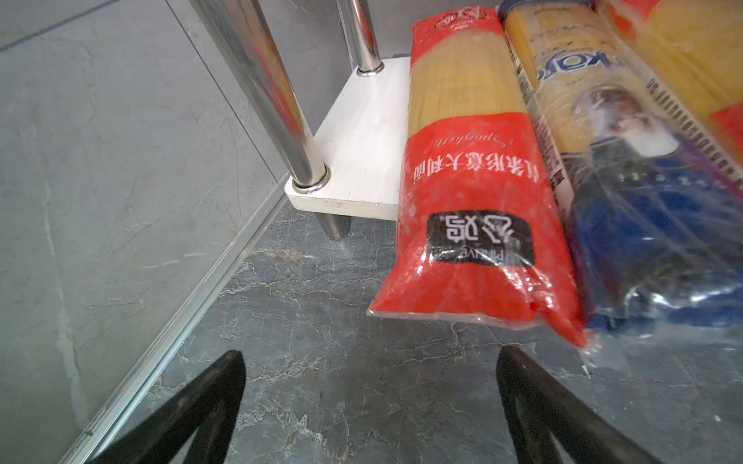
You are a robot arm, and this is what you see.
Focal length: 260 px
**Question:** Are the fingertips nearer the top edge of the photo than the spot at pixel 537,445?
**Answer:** yes

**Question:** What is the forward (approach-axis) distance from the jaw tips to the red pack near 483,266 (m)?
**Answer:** 0.018m

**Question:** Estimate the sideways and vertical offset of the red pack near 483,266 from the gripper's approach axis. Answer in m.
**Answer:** right: 0.044m, up: 0.030m

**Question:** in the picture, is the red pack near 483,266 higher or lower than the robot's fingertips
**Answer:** higher

